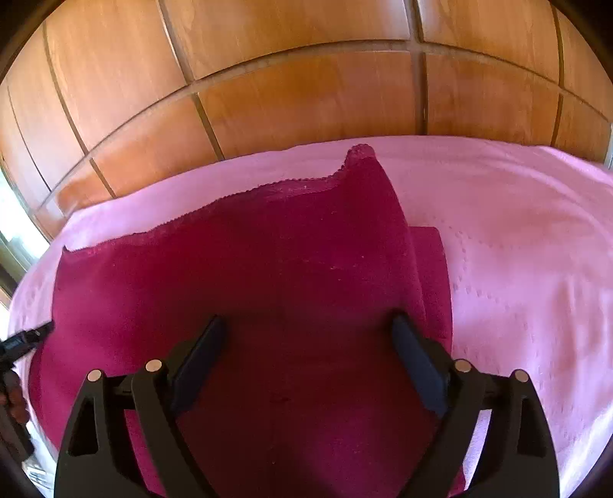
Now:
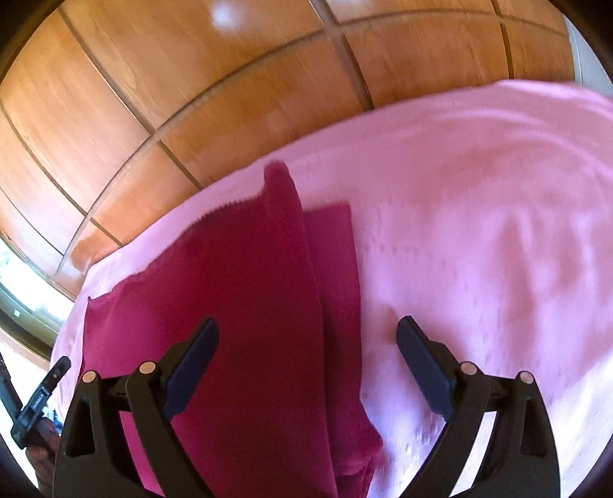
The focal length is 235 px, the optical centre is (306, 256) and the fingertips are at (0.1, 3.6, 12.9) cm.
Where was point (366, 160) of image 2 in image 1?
[431, 185]
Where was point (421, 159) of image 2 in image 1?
[487, 201]
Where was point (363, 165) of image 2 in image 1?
[429, 189]
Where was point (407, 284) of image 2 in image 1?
[488, 330]
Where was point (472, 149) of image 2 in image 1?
[529, 208]
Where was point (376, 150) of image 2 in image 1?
[441, 178]
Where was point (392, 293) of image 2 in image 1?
[475, 336]
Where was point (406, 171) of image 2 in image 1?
[475, 210]
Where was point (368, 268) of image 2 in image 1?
[455, 307]
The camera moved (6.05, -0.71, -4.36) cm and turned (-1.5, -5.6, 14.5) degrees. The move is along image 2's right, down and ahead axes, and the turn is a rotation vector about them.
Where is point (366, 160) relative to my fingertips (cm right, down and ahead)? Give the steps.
Match in image 1: (431, 185)
Lens distortion: too large to triangulate
Depth by eye ≈ 23.7 cm
Right of the camera ≈ 6.5 cm
Down from the camera ≈ -10.5 cm
From the fingertips = (right, down, depth) - fingertips = (6.5, -10.5, 23.7) - (0.1, 3.6, 12.9) = (6.4, -14.1, 10.8) cm
Would closing now pinch that exact spot? no
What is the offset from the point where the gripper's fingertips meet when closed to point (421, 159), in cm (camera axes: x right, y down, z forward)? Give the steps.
Match in image 1: (487, 201)
Lens distortion: too large to triangulate
Depth by eye ≈ 20.0 cm
Right of the camera ≈ 11.5 cm
Down from the camera ≈ -9.7 cm
From the fingertips = (right, down, depth) - fingertips = (11.5, -9.7, 20.0) - (0.1, 3.6, 12.9) = (11.4, -13.3, 7.1) cm
Would closing now pinch that exact spot? no
